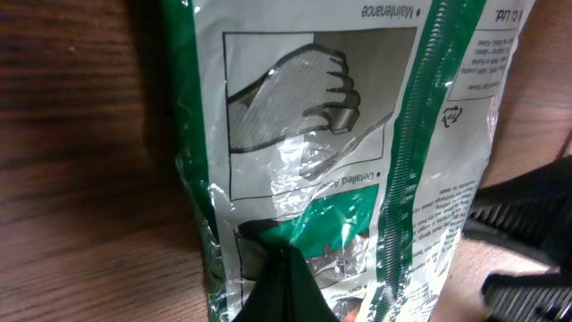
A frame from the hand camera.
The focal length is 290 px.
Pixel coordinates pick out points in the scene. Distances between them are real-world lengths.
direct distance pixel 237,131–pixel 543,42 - 7.4 in.
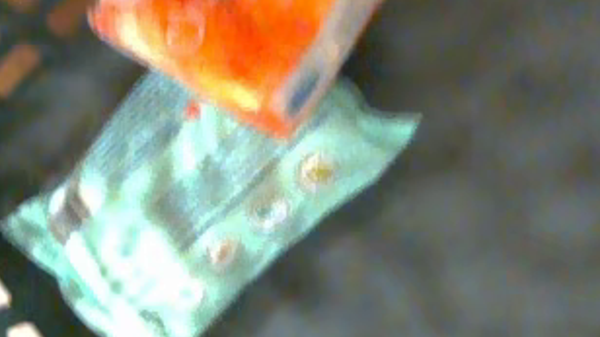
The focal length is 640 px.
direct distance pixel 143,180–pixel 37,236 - 2.2 in.
